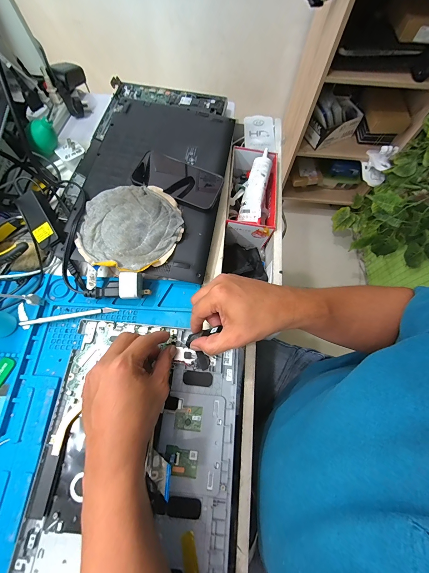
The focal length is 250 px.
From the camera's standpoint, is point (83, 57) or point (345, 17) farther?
point (83, 57)

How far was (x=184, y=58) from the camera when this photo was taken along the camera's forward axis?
113.1cm

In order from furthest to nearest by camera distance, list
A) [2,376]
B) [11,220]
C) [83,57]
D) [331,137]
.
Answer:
1. [83,57]
2. [331,137]
3. [11,220]
4. [2,376]

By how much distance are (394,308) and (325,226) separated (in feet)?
3.560

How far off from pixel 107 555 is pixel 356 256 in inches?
53.24

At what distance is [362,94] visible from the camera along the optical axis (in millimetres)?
902

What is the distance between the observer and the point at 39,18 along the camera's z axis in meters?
1.014

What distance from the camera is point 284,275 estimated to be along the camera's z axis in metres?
1.168

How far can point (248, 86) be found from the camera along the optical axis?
1181 mm

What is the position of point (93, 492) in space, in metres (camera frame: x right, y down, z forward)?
(-0.109, 0.185, 0.223)

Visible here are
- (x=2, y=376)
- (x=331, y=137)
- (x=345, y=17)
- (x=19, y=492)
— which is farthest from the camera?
(x=331, y=137)

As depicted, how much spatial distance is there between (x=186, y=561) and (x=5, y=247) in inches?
19.50

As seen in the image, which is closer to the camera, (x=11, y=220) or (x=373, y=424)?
(x=373, y=424)

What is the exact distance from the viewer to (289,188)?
1.232 m

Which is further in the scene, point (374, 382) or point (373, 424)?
point (374, 382)

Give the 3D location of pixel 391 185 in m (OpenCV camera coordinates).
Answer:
(0.646, -0.367, 0.903)

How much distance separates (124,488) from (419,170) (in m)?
1.108

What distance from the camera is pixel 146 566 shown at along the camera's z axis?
0.211 meters

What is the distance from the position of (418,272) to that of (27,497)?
3.841 feet

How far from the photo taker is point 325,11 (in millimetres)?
791

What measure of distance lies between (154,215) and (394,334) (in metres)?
0.382

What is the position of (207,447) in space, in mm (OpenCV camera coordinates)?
(-9, 205, 315)

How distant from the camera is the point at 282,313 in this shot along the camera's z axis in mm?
290
